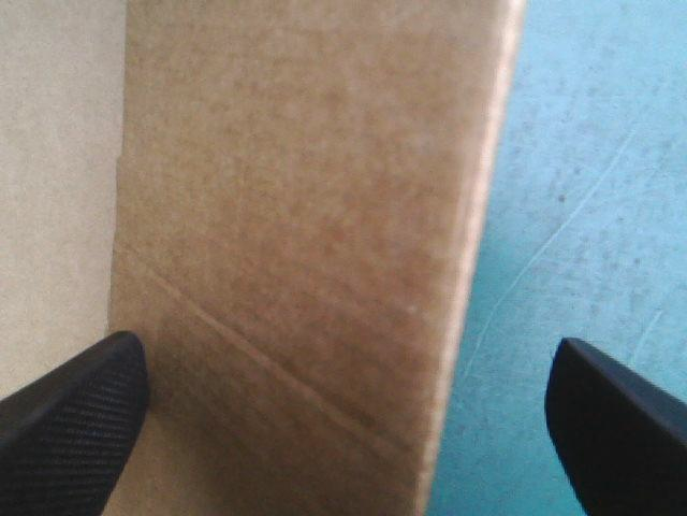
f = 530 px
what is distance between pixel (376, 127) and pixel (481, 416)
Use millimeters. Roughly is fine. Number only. 143
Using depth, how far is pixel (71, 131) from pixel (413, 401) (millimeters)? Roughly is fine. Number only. 157
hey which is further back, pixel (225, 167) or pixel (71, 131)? pixel (71, 131)
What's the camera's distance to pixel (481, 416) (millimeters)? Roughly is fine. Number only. 183
